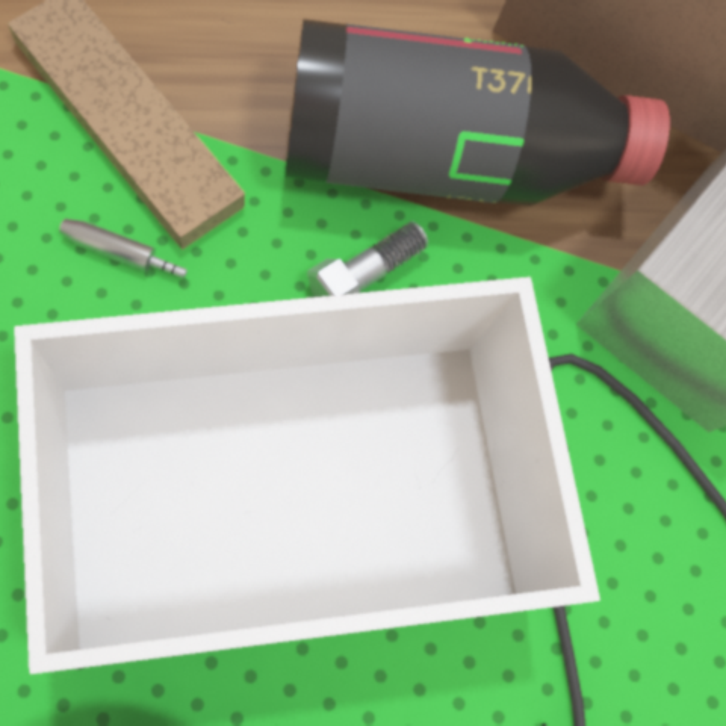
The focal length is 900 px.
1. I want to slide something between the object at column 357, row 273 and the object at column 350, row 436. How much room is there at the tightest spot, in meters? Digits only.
0.010
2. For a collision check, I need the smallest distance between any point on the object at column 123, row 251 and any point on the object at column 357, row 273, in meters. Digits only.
0.043
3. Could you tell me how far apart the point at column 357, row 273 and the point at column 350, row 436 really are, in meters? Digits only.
0.057
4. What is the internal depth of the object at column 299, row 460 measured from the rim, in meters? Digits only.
0.057
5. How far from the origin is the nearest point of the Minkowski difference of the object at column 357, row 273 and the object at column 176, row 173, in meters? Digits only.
0.036
